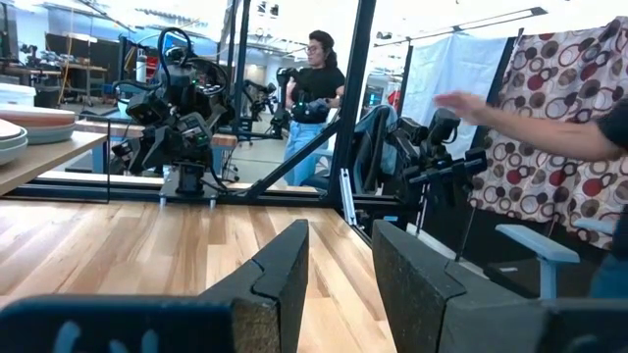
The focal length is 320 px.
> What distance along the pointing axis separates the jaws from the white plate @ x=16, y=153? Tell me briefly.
25.1 centimeters ahead.
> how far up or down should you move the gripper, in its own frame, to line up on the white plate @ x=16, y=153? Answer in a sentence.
The gripper should go 4.0 centimeters down.
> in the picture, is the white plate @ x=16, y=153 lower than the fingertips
No.
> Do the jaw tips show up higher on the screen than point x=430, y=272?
Yes.
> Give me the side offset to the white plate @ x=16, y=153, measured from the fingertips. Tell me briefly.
About 35.5 centimeters to the left.
